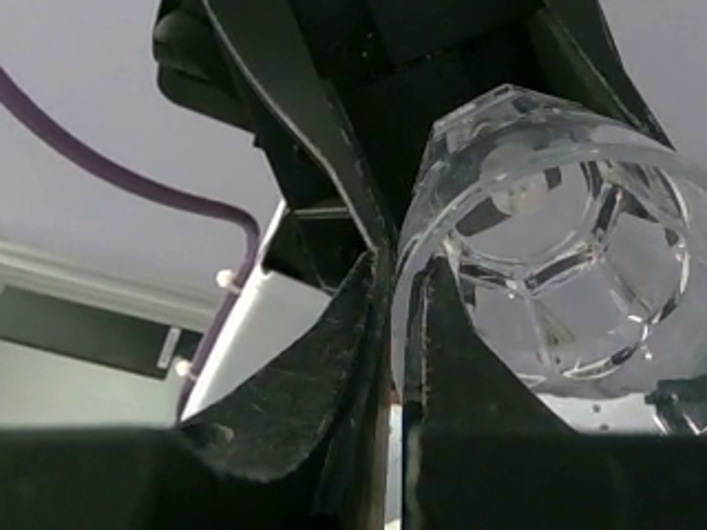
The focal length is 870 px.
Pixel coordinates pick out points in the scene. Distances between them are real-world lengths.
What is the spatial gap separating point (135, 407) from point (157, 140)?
279.1 centimetres

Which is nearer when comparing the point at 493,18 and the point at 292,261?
the point at 493,18

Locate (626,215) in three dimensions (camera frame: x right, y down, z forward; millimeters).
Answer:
(62, -11, 191)

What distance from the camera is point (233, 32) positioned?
21.8cm

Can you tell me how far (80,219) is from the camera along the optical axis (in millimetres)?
869

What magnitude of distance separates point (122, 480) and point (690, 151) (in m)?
0.74

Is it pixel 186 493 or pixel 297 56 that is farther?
pixel 297 56

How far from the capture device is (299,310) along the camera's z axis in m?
0.41

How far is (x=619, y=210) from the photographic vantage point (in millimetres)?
192

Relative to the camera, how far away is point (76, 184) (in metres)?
0.84

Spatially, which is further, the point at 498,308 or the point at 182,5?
the point at 182,5

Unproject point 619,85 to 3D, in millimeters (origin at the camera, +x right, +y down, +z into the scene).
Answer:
(59, -39, 184)

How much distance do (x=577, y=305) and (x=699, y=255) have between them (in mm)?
30

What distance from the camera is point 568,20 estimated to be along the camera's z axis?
19.7 centimetres

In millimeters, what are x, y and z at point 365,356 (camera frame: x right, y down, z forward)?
(2, 10, 98)

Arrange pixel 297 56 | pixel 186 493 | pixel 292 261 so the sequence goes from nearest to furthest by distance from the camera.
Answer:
pixel 186 493 < pixel 297 56 < pixel 292 261

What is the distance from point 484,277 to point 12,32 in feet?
2.17

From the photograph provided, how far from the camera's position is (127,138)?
79.5cm

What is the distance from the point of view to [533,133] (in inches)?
6.78

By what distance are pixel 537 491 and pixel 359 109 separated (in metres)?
0.21

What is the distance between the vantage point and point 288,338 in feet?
1.40

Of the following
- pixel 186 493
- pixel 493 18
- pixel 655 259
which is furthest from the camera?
pixel 493 18

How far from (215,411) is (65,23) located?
2.365 ft
